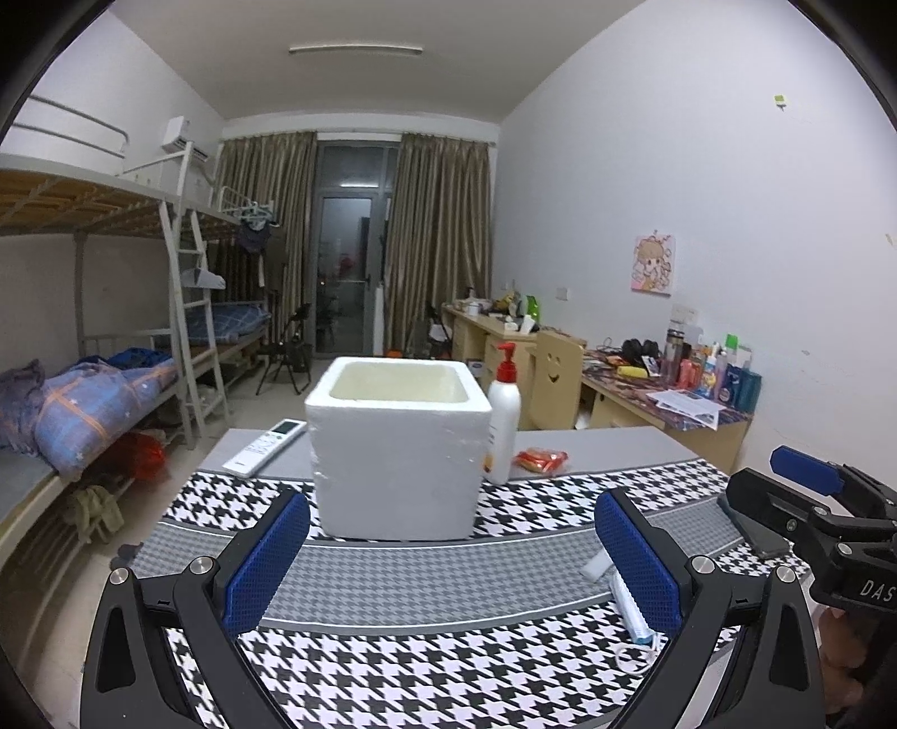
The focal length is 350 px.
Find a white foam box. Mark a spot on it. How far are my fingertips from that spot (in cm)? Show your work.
Where the fingertips would meet: pixel (450, 480), depth ~ 13.1 cm
White foam box: pixel (400, 431), depth ~ 30.9 cm
Forward = object depth - fingertip depth = 30.9 - 13.1 = 17.8 cm
Right of the fingertips ~ -4.6 cm
Down from the fingertips ~ 0.2 cm
Total distance = sqrt(forward**2 + right**2 + down**2) = sqrt(17.8**2 + (-4.6)**2 + 0.2**2) = 18.4 cm
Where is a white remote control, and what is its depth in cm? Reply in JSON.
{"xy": [269, 444], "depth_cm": 48.5}
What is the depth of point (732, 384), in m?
0.974
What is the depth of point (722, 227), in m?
0.983
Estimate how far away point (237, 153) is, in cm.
274.5
